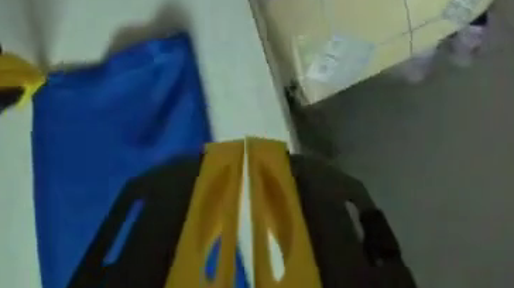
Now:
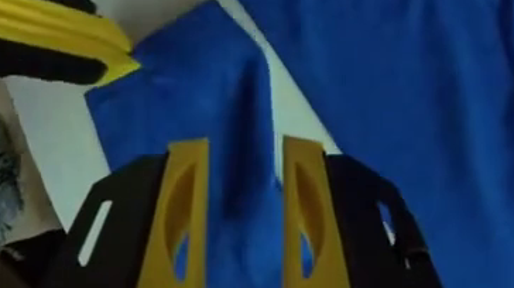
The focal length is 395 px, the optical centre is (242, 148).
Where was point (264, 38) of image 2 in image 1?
hidden
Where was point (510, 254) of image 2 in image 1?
out of view
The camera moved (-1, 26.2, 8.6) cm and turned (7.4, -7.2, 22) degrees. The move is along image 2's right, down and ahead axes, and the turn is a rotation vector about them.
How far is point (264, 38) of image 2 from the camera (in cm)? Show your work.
In image 1: hidden, so can't triangulate
Depth ≈ 27.8 cm
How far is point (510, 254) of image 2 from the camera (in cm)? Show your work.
In image 1: out of view, so can't triangulate
Depth ≈ 20.3 cm
